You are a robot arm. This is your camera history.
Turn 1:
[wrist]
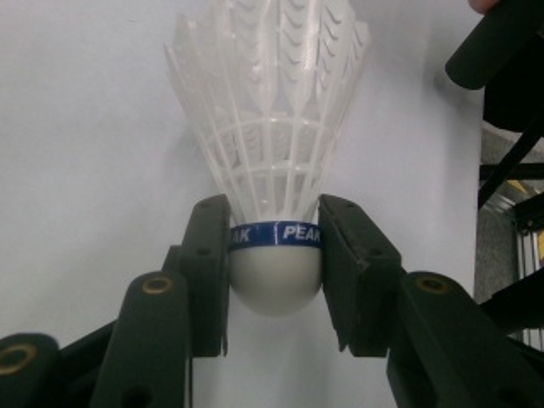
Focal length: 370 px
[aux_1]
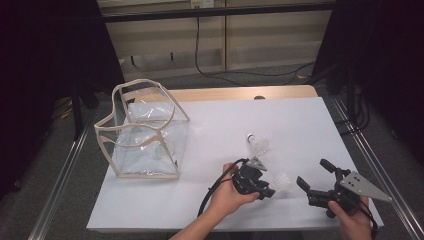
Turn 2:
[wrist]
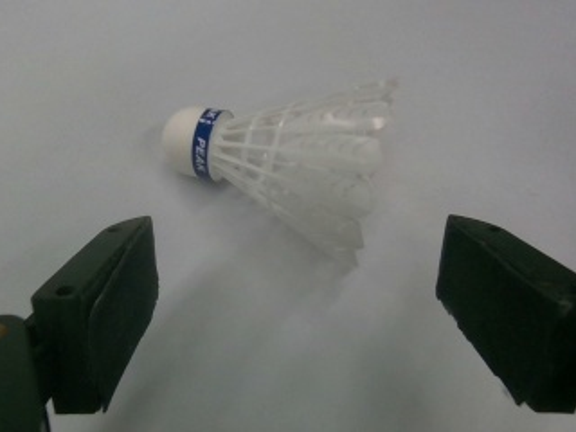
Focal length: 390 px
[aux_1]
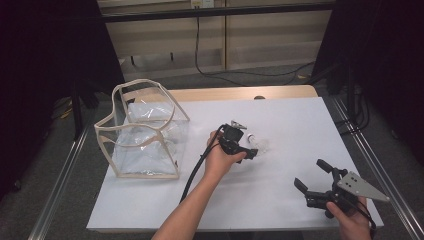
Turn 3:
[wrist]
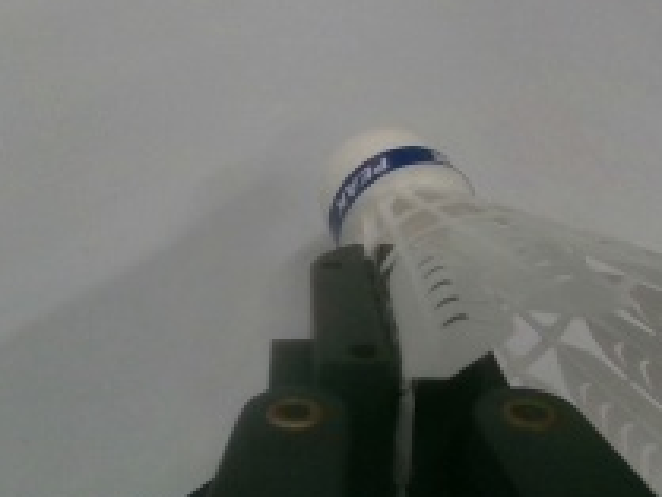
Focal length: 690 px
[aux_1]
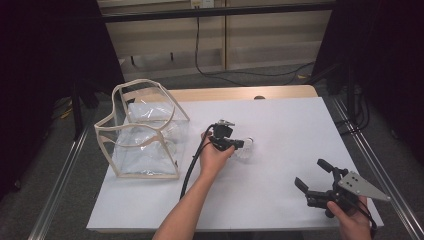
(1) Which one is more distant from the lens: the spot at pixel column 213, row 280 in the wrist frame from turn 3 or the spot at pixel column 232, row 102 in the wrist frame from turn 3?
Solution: the spot at pixel column 232, row 102 in the wrist frame from turn 3
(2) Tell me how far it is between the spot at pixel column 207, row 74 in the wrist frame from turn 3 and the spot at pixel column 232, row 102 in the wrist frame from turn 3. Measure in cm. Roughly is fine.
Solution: 1 cm
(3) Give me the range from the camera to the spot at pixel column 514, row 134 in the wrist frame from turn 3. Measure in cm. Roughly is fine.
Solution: 20 cm
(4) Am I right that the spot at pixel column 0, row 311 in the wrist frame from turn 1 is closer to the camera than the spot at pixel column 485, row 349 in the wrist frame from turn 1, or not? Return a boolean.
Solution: false
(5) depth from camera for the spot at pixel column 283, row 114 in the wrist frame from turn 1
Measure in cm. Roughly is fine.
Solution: 8 cm
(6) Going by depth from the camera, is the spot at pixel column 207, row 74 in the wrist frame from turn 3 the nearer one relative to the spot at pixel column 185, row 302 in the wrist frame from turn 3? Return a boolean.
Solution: false
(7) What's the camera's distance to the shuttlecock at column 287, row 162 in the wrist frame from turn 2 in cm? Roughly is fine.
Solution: 12 cm
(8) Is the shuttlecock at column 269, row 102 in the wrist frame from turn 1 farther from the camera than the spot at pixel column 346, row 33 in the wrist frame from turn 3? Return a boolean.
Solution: false
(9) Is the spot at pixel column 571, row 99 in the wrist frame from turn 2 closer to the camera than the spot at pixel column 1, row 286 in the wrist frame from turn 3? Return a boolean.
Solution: false
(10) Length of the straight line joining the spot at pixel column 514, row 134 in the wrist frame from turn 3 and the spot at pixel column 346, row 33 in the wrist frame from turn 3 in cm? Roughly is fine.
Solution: 6 cm
